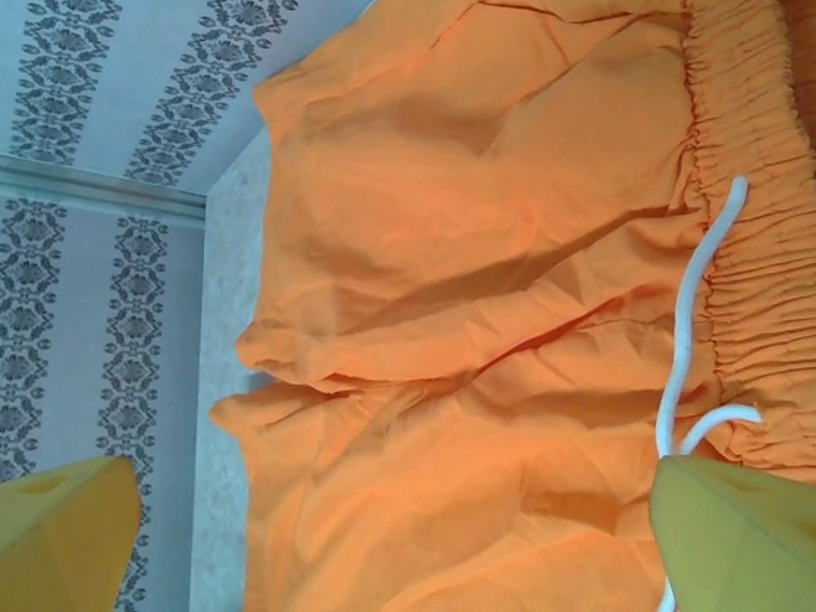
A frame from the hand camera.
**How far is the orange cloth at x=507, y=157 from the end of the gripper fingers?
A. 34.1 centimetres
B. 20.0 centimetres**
B.

